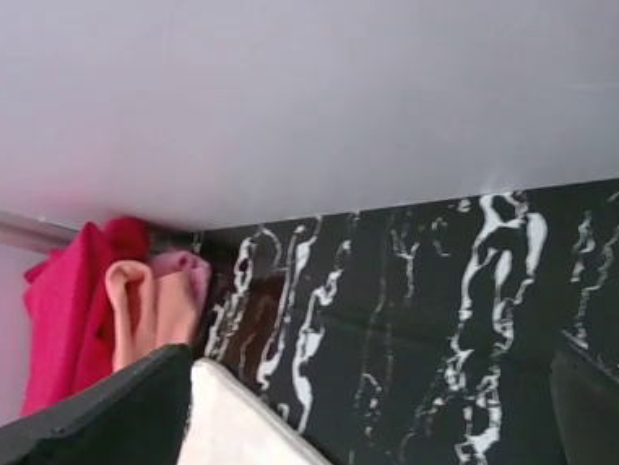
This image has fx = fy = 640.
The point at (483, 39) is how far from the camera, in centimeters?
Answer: 16.8 cm
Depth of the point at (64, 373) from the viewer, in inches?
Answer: 18.3 in
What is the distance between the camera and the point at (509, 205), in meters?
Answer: 0.273 m
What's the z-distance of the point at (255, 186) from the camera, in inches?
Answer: 14.4 in
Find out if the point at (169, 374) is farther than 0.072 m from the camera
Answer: yes
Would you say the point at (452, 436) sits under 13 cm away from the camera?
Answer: no
